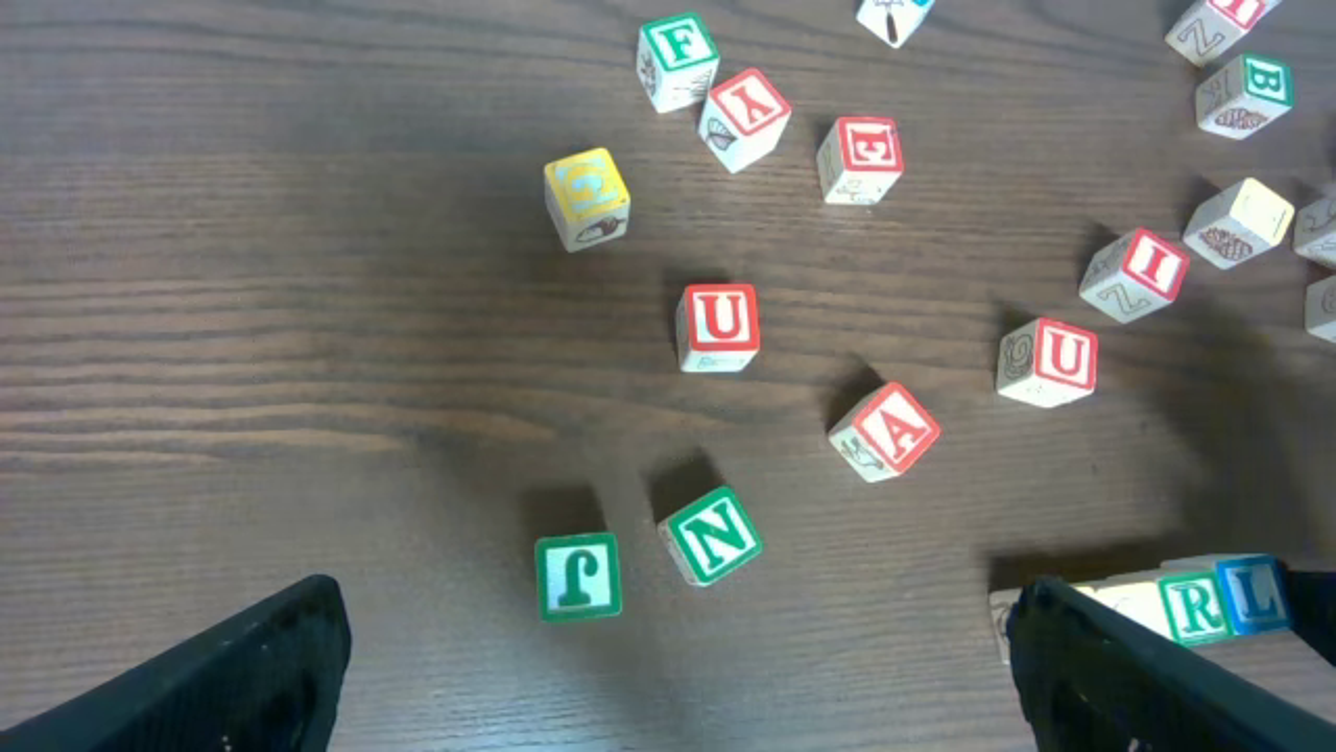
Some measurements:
Would the yellow block at (x=581, y=176) go between two walls 7 cm apart? True or false?
Answer:
true
The green block at (x=577, y=560): how wide?
Answer:
roughly 2.9 cm
